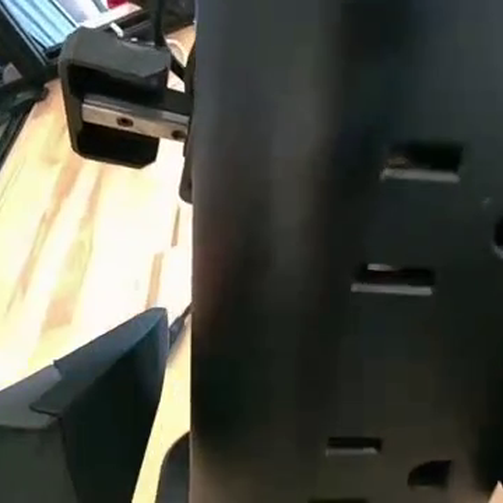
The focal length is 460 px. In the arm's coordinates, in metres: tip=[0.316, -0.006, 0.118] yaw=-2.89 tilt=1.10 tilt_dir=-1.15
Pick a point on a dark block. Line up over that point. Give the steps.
Dark block: at (414, 222)
Spot straight below the gripper: (390, 473)
Offset right in the image ≈ 0.024 m
Offset up in the image ≈ -0.020 m (as if seen from straight overhead; perspective puts the point's pixel above the landing spot)
Image right, in the arm's axes = (cos(yaw), sin(yaw)) = (cos(-2.89), sin(-2.89)) = (-0.969, -0.249)
Image up, in the arm's axes = (-sin(yaw), cos(yaw)) = (0.249, -0.969)
Move = offset right × image right + offset up × image up = 0.024 × (-0.969, -0.249) + (-0.020) × (0.249, -0.969) = (-0.028, 0.013) m
Goal = tip + move = (0.316, -0.006) + (-0.028, 0.013) = (0.288, 0.007) m
Distance to move = √((-0.028)² + 0.013²) = 0.031 m
Already lined up (within 0.02 m)? 0.031 ≥ 0.02, so no
